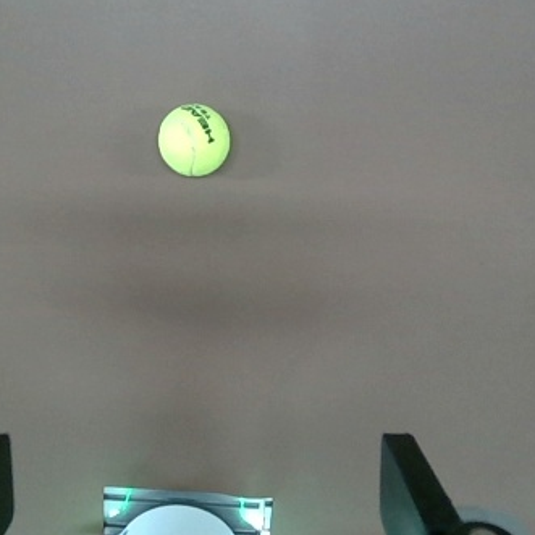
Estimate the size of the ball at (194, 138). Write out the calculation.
Physical span ≈ 6.6 cm
Edge pixels: (194, 104), (194, 176)
Span in the image = 176 - 104 = 72 px
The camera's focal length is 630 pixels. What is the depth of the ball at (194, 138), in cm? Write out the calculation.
Depth = focal length × physical span / span in the image = 630 × 6.6 / 72 = 57.8 cm
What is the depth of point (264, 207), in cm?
63.0
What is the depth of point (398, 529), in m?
0.14
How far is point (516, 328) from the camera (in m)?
0.66
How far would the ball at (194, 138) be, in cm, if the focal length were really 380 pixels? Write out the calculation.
Depth = focal length × physical span / span in the image = 380 × 6.6 / 72 = 34.8 cm
